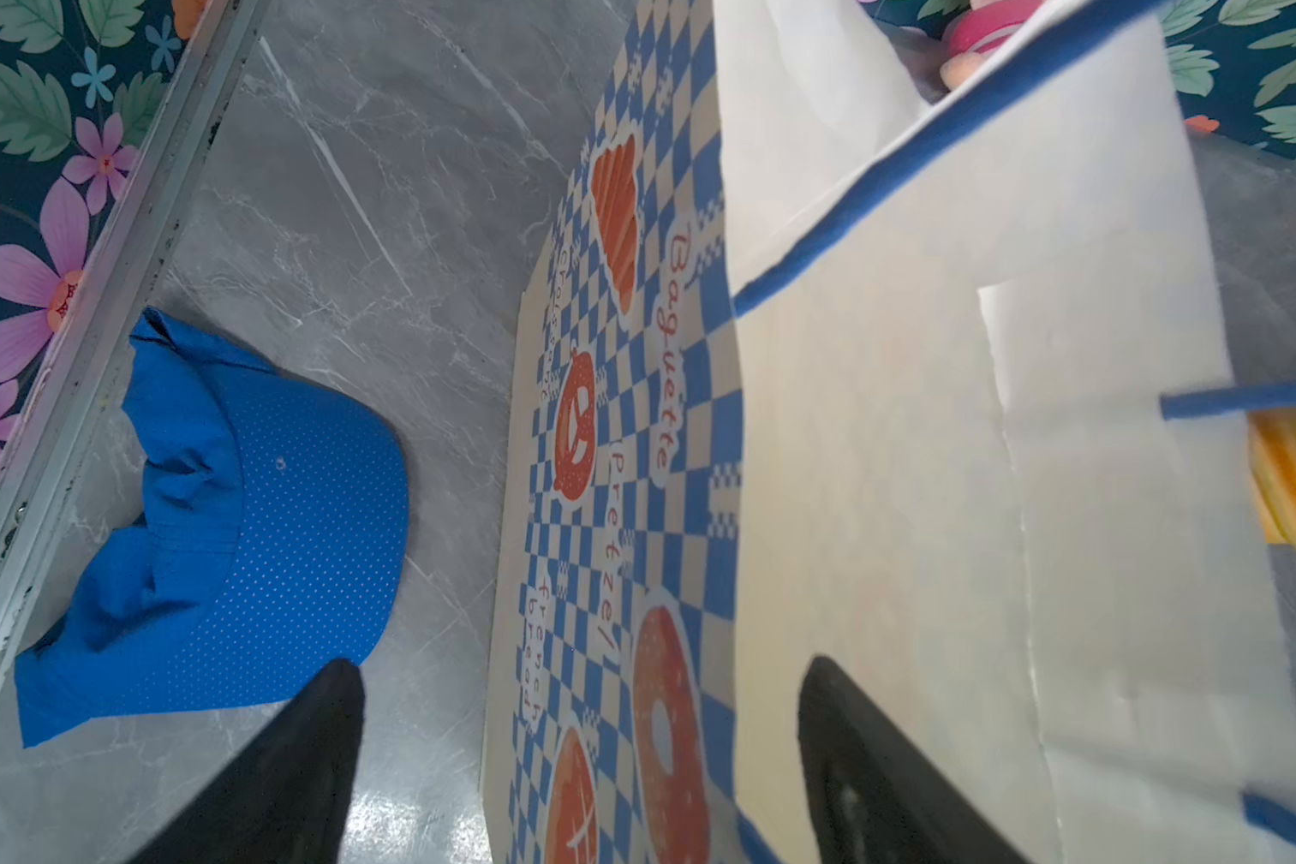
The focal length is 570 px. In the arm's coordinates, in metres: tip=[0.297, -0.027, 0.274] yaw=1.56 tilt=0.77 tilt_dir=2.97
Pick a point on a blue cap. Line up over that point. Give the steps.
Blue cap: pixel (244, 587)
Going straight down, the gripper lands at: (524, 609)
Offset right in the picture ≈ -0.137 m
Offset up in the picture ≈ 0.007 m
Picture right, in the arm's axes = (cos(yaw), sin(yaw)) = (cos(1.56), sin(1.56)) = (0.011, 1.000)
Picture up, in the arm's axes = (-sin(yaw), cos(yaw)) = (-1.000, 0.011)
Move = offset right × picture right + offset up × picture up = -0.137 × (0.011, 1.000) + 0.007 × (-1.000, 0.011) = (-0.009, -0.137) m
Target = tip + move = (0.297, -0.027) + (-0.009, -0.137) = (0.288, -0.164) m
Distance to move = √((-0.009)² + (-0.137)²) = 0.137 m
Lined up to begin with (within 0.02 m)? 0.137 ≥ 0.02, so no
